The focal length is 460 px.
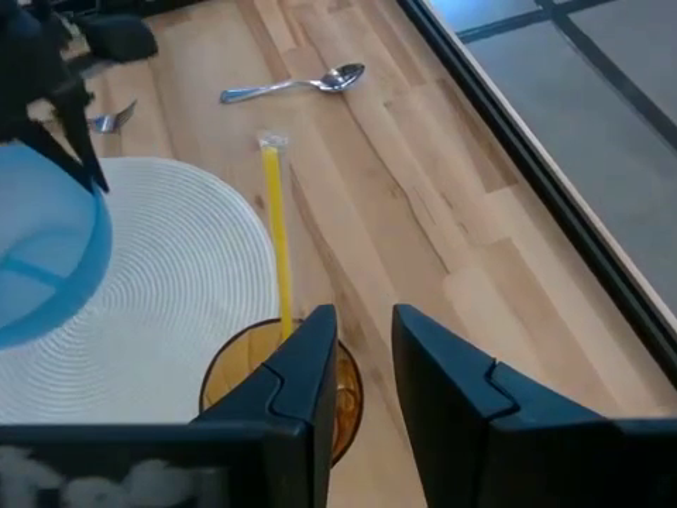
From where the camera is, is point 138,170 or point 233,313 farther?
point 138,170

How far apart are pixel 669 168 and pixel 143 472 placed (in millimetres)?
1839

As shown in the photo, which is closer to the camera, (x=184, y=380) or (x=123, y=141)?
(x=184, y=380)

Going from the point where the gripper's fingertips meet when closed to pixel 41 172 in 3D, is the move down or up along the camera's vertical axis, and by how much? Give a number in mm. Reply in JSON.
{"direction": "up", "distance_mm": 85}

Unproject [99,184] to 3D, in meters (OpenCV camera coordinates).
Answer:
(-0.189, -0.055, 0.357)

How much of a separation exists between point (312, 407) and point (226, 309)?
388mm

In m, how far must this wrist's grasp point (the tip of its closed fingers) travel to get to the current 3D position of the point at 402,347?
0.014

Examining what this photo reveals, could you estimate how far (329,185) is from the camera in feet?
1.640

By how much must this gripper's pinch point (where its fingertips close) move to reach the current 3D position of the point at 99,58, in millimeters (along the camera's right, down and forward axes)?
(-183, -160, 219)

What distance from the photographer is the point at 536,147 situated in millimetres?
493

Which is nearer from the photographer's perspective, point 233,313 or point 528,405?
point 528,405

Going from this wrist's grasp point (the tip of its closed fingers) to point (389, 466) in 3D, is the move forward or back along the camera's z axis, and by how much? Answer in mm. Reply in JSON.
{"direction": "forward", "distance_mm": 261}

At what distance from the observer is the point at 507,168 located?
50.3 cm

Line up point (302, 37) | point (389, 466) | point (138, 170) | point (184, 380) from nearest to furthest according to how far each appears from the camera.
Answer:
point (389, 466) < point (184, 380) < point (138, 170) < point (302, 37)

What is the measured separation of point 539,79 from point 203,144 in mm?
1546

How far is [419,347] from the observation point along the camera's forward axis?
0.281ft

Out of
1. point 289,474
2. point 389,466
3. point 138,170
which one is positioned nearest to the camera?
point 289,474

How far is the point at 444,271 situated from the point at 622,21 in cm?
194.4

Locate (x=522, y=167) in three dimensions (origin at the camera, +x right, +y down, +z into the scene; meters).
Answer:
(0.198, -0.093, 0.496)

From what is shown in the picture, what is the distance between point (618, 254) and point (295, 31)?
0.475 meters

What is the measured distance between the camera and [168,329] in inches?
16.82

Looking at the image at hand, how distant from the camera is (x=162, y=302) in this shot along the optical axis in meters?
0.439

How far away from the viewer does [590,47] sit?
69.16 inches

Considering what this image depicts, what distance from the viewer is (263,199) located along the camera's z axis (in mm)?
493

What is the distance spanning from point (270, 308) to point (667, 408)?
0.351 meters

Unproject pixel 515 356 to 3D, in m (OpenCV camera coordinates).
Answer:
(0.156, 0.090, 0.408)

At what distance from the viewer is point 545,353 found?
1.342 feet
